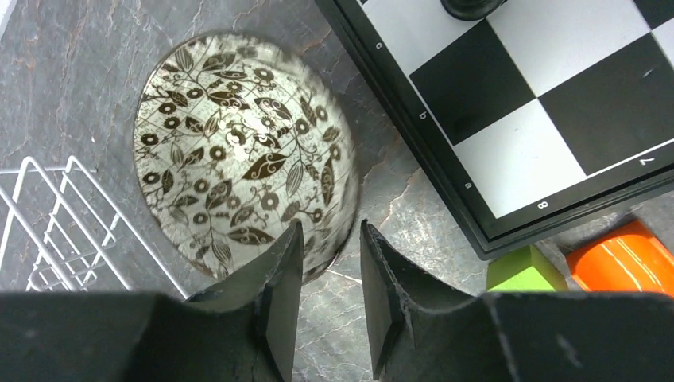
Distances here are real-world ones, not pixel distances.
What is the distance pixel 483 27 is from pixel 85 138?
1.034 ft

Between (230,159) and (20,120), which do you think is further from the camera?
(20,120)

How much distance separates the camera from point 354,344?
0.227 metres

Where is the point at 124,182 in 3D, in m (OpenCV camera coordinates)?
(-0.176, -0.008, 0.285)

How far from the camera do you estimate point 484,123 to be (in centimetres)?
13.8

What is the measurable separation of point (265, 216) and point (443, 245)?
95 mm

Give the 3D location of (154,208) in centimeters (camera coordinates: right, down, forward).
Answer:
(-8.9, 0.8, 16.9)

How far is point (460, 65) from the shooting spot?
135 mm

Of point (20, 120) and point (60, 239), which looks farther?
point (60, 239)

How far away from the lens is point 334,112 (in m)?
0.130

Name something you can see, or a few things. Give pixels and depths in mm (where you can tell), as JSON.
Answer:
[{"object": "floral bowl", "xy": [239, 152]}, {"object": "table", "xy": [80, 64], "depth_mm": 266}]

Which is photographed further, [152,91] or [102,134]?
[102,134]

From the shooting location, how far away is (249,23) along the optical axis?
19.3 centimetres

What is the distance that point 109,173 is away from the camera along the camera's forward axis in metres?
0.290

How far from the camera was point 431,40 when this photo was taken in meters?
0.137

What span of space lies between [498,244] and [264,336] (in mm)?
122

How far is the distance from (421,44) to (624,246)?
116 millimetres

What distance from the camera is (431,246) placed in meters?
0.185
